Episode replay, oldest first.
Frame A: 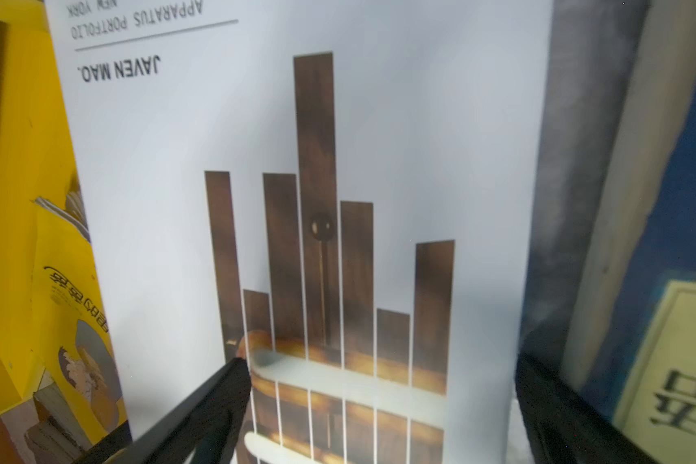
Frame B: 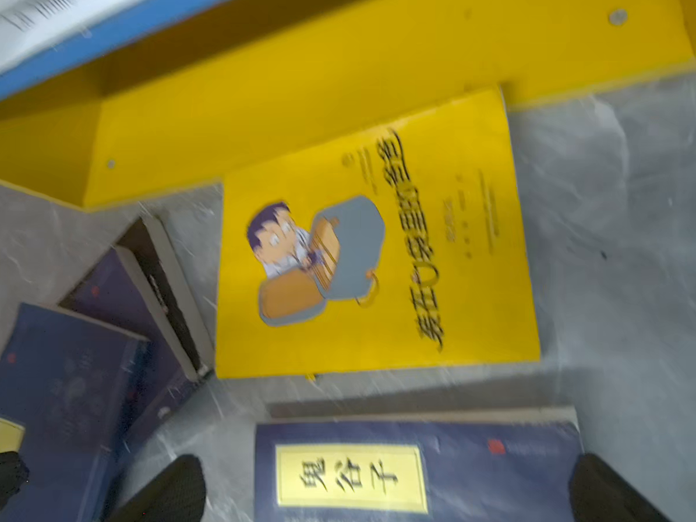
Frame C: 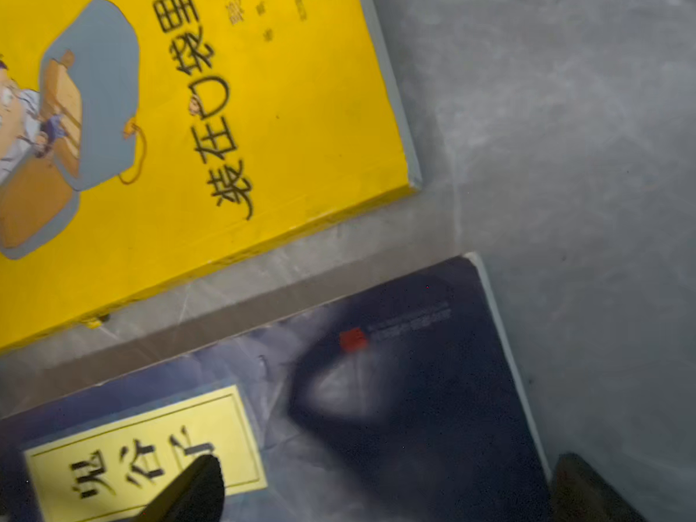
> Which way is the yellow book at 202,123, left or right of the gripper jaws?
The answer is left.
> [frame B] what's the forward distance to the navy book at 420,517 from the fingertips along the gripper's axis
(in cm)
6.1 centimeters.
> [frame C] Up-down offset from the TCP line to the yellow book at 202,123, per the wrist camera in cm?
Nudge it 6.5 centimeters up.
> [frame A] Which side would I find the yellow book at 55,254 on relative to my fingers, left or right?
I'm going with left.
